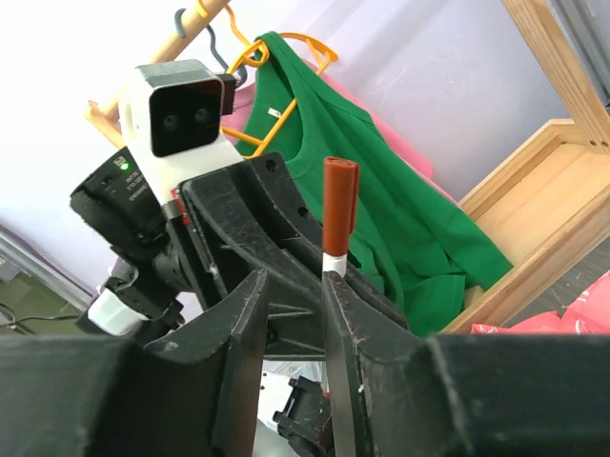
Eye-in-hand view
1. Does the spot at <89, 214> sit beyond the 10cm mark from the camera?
Yes
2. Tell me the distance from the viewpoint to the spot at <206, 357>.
Roughly 6.3cm
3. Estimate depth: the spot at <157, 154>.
Roughly 19.9cm
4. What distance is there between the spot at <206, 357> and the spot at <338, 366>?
Roughly 4.7cm
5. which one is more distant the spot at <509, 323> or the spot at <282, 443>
The spot at <282, 443>
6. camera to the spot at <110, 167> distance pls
Roughly 24.0cm
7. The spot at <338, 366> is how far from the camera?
Roughly 10.0cm
